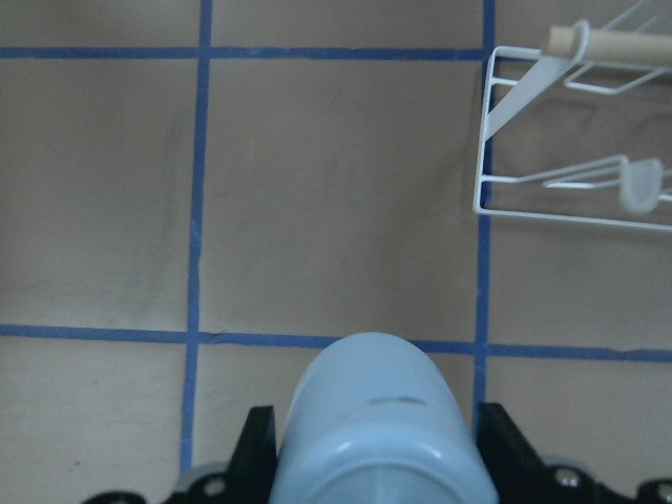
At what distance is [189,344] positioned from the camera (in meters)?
0.407

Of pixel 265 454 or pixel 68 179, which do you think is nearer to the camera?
pixel 265 454

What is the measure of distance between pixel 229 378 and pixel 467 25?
350 mm

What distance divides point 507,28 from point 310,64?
16.3 centimetres

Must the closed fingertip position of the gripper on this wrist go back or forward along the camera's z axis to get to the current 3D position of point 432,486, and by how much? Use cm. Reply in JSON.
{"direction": "back", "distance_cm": 3.6}

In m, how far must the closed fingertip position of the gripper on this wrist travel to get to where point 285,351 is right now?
0.250

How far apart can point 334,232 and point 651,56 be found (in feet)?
0.795

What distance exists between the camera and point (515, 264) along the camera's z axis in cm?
39.4

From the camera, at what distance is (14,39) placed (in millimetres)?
418

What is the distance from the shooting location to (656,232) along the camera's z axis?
0.388 meters

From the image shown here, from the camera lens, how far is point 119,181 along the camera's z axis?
1.351ft

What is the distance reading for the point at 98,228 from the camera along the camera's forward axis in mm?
412

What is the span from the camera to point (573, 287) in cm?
39.2

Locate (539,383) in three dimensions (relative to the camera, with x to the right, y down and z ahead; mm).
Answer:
(162, 106, 392)

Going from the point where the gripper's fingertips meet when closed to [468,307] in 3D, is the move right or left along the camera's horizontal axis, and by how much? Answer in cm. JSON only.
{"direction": "right", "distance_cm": 9.4}

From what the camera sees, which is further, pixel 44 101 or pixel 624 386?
pixel 44 101

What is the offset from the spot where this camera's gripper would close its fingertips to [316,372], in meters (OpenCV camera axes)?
(-0.020, -0.014, 0.019)

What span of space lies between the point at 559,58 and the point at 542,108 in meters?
0.166

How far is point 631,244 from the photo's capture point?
389 mm

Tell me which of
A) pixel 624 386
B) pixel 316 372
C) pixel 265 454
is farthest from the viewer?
pixel 624 386

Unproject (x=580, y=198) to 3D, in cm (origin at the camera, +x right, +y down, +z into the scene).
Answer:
(19.4, -4.3, 39.1)

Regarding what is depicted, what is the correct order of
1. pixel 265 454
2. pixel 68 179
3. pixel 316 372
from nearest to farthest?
pixel 265 454, pixel 316 372, pixel 68 179

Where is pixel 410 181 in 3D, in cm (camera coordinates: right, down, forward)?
(5.9, -5.8, 39.9)

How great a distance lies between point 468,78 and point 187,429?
37.1 cm

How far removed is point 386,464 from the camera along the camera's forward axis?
127mm

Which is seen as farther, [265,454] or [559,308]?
[559,308]

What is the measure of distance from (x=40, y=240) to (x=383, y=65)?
1.066 ft
